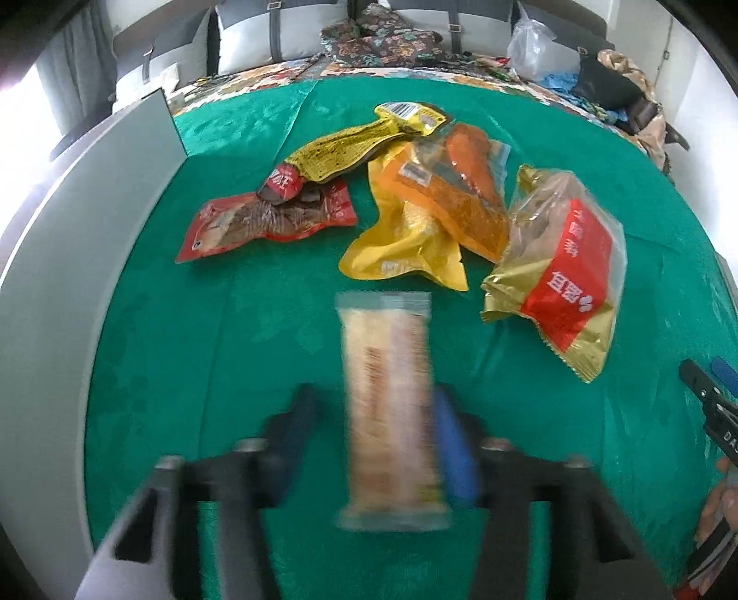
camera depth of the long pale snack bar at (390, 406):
0.113 m.
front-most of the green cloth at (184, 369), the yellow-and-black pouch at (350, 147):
The green cloth.
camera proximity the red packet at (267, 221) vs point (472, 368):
Point (472, 368).
